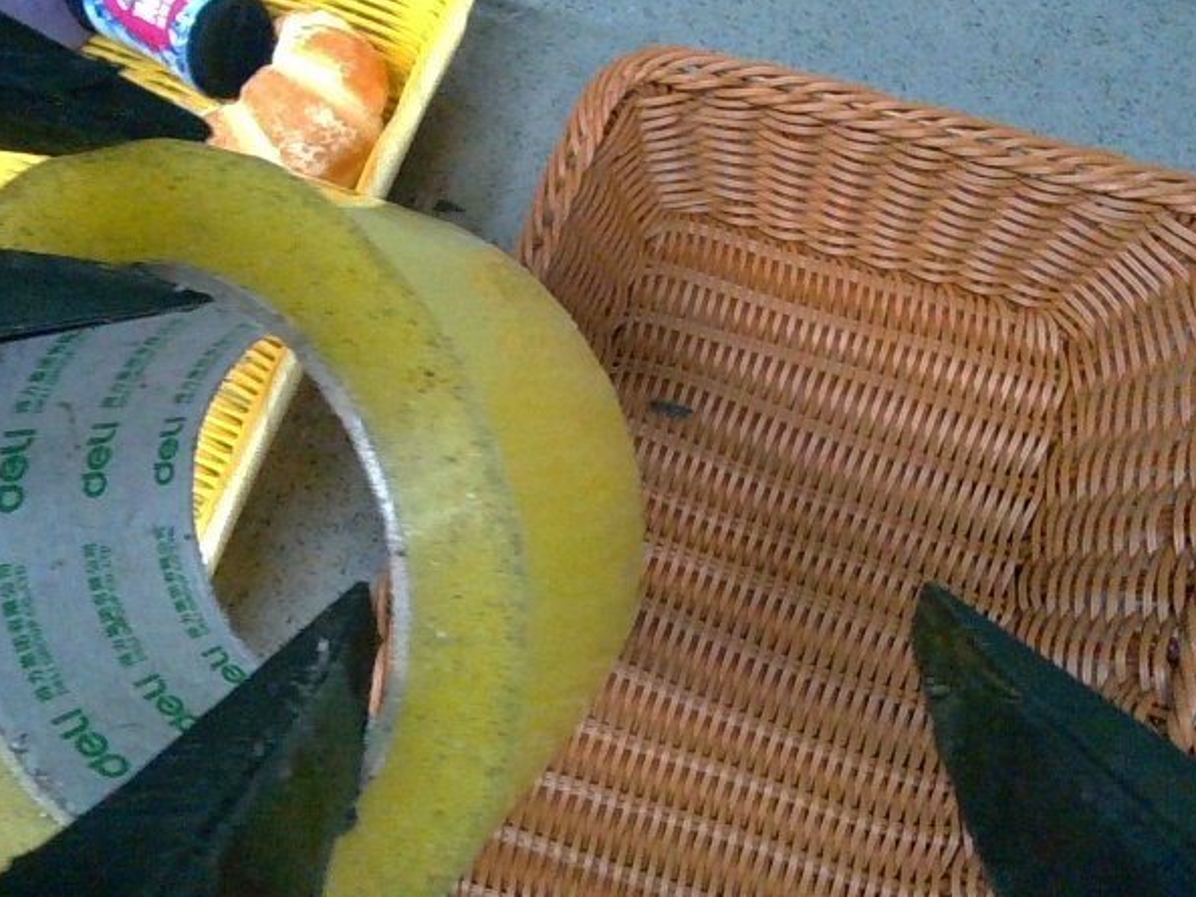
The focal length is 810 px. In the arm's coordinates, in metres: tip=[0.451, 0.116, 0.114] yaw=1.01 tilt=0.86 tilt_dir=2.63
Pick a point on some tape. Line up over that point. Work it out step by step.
Tape: at (470, 398)
Spot straight below the gripper: (625, 606)
Error right in the picture ≈ -0.017 m
Error up in the picture ≈ 0.019 m
Picture right, in the arm's axes = (cos(yaw), sin(yaw)) = (cos(1.01), sin(1.01)) = (0.532, 0.847)
Picture up, in the arm's axes = (-sin(yaw), cos(yaw)) = (-0.847, 0.532)
Move = error right * picture right + error up * picture up = -0.017 * (0.532, 0.847) + 0.019 * (-0.847, 0.532) = (-0.025, -0.004) m
Goal = tip + move = (0.451, 0.116) + (-0.025, -0.004) = (0.426, 0.112) m
Length of the move = sqrt((-0.025)^2 + (-0.004)^2) = 0.025 m
Lined up to begin with (within 0.02 m)? 0.025 >= 0.02, so no
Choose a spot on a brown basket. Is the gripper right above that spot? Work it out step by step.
Brown basket: at (900, 341)
Spot straight below the gripper: (625, 606)
Error right in the picture ≈ 0.112 m
Error up in the picture ≈ 0.121 m
Picture right, in the arm's axes = (cos(yaw), sin(yaw)) = (cos(1.01), sin(1.01)) = (0.532, 0.847)
Picture up, in the arm's axes = (-sin(yaw), cos(yaw)) = (-0.847, 0.532)
Move = error right * picture right + error up * picture up = 0.112 * (0.532, 0.847) + 0.121 * (-0.847, 0.532) = (-0.043, 0.159) m
Goal = tip + move = (0.451, 0.116) + (-0.043, 0.159) = (0.408, 0.275) m
Length of the move = sqrt((-0.043)^2 + 0.159^2) = 0.165 m
Lined up (within 0.02 m)? 0.165 >= 0.02, so no
